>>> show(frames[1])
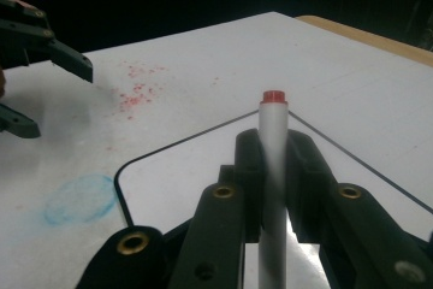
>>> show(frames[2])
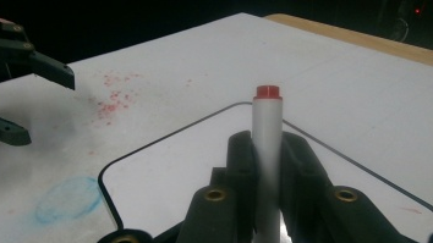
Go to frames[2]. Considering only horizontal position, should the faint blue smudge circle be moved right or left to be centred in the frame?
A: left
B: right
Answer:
B
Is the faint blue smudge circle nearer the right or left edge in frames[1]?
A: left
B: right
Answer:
A
